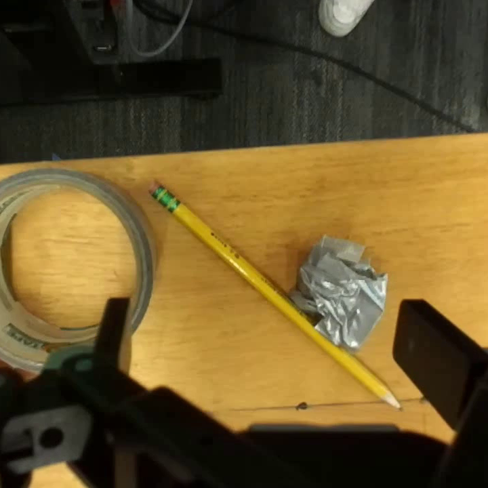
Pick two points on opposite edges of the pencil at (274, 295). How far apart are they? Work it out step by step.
Actual size ≈ 18.2 cm
Opposite edges: (152, 185), (401, 408)
Apparent size = √((401 - 152)² + (408 - 185)²) = 334 px
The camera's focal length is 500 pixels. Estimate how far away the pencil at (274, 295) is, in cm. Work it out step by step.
Distance = focal length · actual size / apparent size = 500 · 18.2 / 334 = 27.2 cm
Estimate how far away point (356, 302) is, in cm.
24.7
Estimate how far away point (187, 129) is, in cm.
111.5
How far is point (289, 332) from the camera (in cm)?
27.2
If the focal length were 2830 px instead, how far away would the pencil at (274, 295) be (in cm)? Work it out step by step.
Distance = focal length · actual size / apparent size = 2830 · 18.2 / 334 = 154.2 cm
